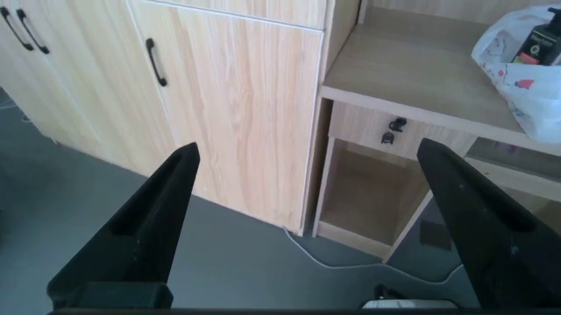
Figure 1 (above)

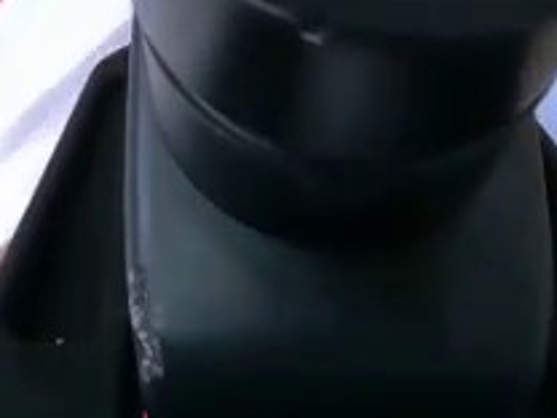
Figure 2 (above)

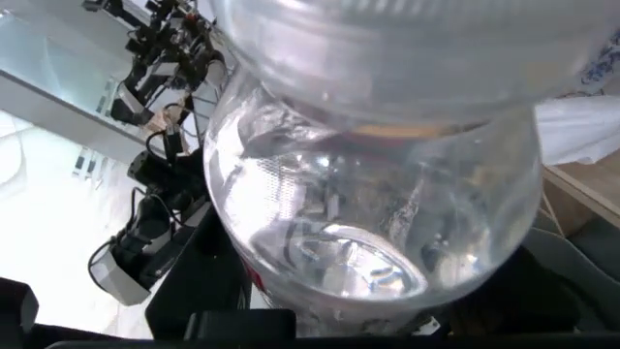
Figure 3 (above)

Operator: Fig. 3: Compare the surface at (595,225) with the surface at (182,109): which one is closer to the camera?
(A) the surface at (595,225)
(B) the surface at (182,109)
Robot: (A) the surface at (595,225)
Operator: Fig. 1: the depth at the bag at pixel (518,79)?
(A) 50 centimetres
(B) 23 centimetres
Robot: (A) 50 centimetres
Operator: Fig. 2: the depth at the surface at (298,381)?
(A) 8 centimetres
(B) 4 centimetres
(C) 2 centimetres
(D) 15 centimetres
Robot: (A) 8 centimetres
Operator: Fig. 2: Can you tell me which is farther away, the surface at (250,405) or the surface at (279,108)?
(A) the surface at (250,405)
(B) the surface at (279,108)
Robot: (A) the surface at (250,405)
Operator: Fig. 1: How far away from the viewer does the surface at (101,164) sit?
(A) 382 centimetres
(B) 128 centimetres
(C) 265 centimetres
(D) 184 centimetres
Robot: (B) 128 centimetres
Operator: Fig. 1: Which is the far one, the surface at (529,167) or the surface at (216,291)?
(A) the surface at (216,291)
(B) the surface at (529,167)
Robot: (A) the surface at (216,291)
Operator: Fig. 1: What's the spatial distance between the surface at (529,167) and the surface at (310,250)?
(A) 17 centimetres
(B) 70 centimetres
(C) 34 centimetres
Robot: (B) 70 centimetres
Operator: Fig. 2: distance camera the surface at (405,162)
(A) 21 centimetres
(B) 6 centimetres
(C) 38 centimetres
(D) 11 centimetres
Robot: (B) 6 centimetres
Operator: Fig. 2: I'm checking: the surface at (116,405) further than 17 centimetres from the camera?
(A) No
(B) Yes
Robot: (A) No
